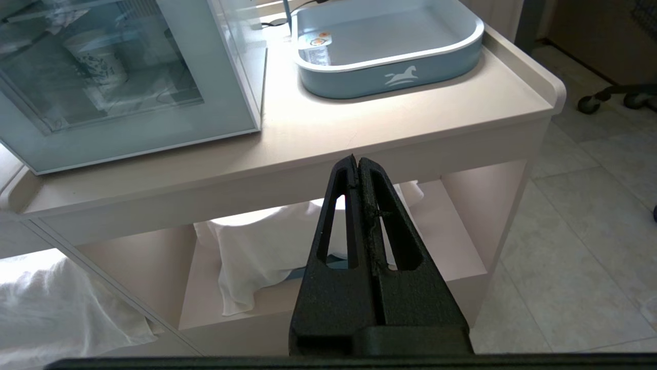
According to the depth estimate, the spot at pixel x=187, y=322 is 87 centimetres from the camera.
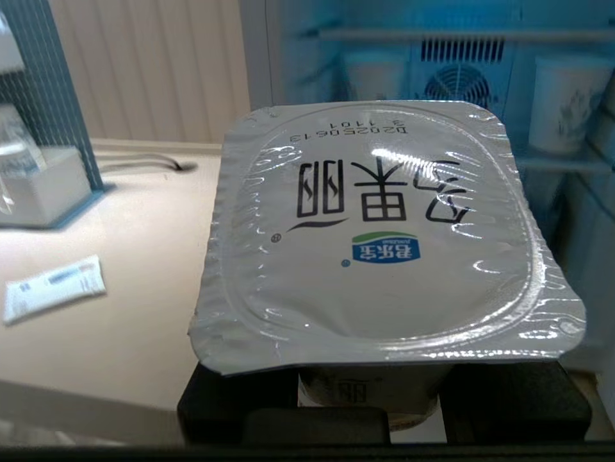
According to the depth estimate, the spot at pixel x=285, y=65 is 35 centimetres from the camera.
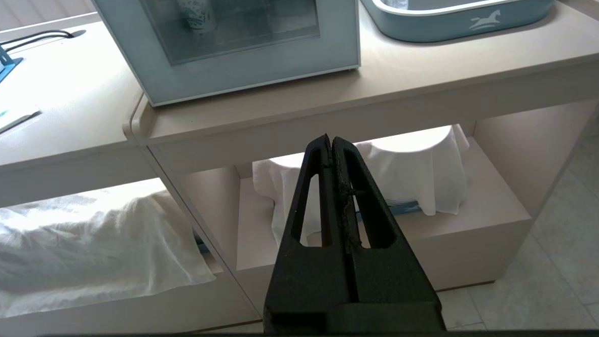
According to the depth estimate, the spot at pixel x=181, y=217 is 88 centimetres from the camera.
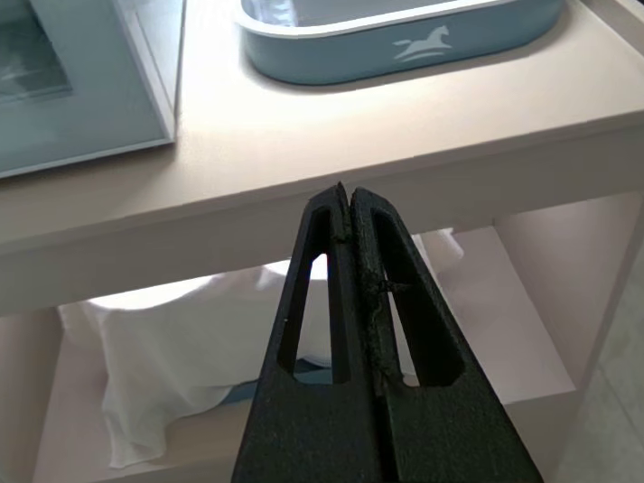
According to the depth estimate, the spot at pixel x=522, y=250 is 95 centimetres from the camera.
